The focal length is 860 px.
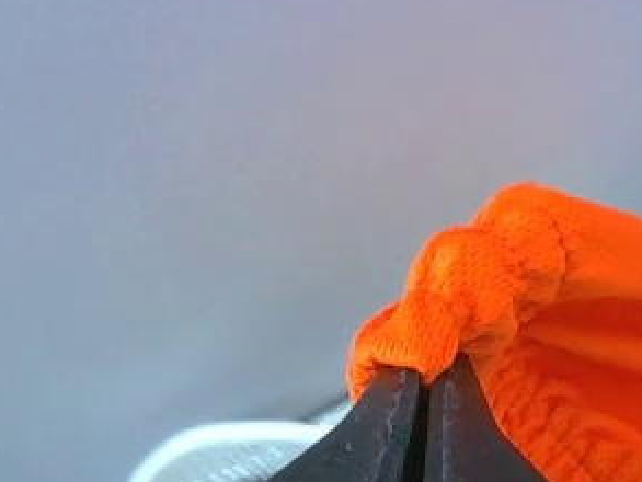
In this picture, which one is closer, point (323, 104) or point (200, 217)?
point (323, 104)

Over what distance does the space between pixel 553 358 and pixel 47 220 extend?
37.5cm

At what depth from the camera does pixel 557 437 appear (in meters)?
0.165

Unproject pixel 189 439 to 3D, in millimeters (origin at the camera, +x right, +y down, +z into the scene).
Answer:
(-95, 148, 658)

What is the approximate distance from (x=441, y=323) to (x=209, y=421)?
556 millimetres

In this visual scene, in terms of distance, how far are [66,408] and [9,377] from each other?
52mm

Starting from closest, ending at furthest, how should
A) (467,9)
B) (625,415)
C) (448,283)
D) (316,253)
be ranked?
(448,283) → (625,415) → (467,9) → (316,253)

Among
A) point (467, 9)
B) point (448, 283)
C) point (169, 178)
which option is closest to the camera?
point (448, 283)

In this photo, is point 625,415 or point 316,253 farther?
point 316,253

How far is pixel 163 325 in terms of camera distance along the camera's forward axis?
57.3 cm

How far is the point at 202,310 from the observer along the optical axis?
56.9 cm

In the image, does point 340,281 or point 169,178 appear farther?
point 340,281

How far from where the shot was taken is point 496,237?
15.8cm

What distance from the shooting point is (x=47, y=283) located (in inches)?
20.66

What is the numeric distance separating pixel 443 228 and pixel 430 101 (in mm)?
106

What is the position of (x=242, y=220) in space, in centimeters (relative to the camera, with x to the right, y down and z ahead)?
(-4.4, -1.2, 51.5)

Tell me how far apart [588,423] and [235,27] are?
0.302 meters

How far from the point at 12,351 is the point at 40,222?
0.114 metres

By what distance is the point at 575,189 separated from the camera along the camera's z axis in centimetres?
54.6

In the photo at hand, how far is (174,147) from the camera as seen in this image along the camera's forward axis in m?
0.467

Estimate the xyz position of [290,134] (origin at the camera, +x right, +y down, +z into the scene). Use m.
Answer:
(-0.015, -0.057, 0.473)

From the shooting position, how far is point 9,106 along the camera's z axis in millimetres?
433

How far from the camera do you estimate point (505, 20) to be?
441mm
